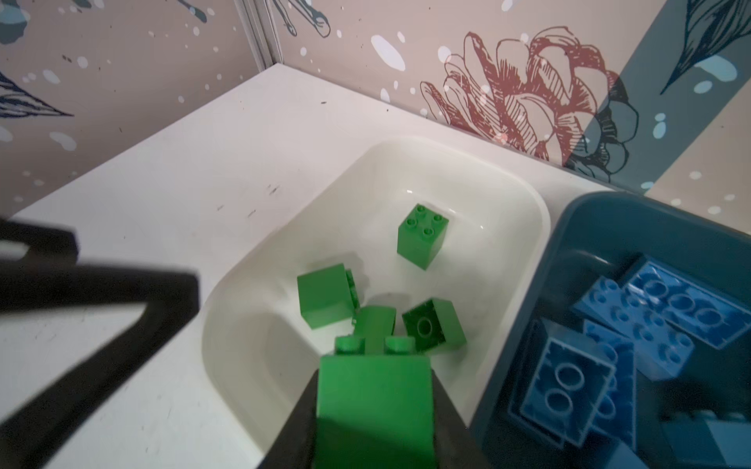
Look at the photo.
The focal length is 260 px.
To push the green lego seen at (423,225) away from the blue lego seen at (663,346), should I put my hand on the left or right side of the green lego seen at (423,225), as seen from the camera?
Right.
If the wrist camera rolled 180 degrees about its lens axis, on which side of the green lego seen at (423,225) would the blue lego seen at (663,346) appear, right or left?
Left.
